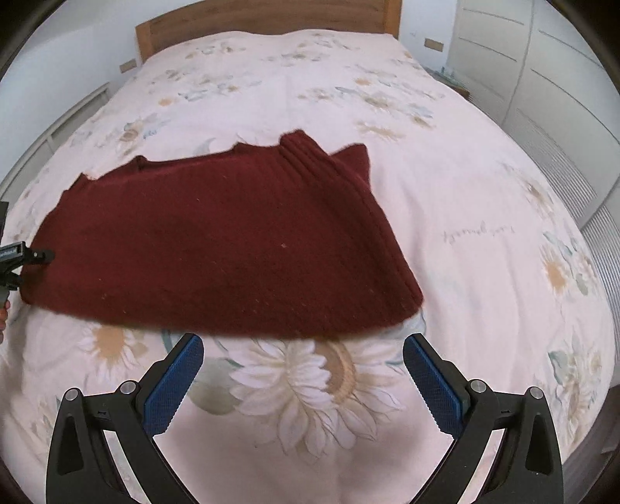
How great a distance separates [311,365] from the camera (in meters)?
0.166

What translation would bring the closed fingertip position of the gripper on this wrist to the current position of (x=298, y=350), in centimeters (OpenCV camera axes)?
(-0.6, 2.8, 4.3)

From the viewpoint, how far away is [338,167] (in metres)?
0.228

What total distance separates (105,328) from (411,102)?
0.697 metres

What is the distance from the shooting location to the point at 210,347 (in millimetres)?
172

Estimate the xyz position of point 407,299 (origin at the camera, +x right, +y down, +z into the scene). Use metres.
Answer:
(0.076, 0.026, 0.167)

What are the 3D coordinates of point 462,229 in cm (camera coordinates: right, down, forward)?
(17.9, -4.1, 22.9)

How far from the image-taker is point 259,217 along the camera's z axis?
213 mm

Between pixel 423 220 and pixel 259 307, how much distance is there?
0.618ft

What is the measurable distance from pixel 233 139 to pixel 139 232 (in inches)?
8.08

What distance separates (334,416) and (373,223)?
0.500 feet

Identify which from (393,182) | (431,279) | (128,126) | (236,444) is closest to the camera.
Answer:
(236,444)

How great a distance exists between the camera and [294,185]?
230mm

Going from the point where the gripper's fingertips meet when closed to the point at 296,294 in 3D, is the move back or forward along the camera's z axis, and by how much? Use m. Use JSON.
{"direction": "forward", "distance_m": 0.053}

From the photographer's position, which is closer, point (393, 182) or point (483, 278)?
point (483, 278)

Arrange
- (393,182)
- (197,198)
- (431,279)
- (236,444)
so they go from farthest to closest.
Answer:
(393,182)
(197,198)
(431,279)
(236,444)

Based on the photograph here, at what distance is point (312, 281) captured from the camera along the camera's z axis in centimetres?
18.5

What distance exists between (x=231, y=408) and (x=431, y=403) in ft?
0.454

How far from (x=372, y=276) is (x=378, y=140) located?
24.4cm

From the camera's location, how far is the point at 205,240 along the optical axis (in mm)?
199

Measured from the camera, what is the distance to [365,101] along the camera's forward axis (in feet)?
1.343

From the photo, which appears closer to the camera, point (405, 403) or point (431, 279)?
point (405, 403)

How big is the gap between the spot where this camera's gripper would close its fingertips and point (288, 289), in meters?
0.060

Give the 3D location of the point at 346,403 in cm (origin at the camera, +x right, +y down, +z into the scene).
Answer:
(3.0, 10.1, 15.1)

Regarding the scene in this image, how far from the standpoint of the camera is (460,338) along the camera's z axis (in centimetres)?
16.9

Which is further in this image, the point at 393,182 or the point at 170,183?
the point at 393,182

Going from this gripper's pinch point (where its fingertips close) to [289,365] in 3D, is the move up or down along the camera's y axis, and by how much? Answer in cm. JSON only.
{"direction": "down", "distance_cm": 3.8}
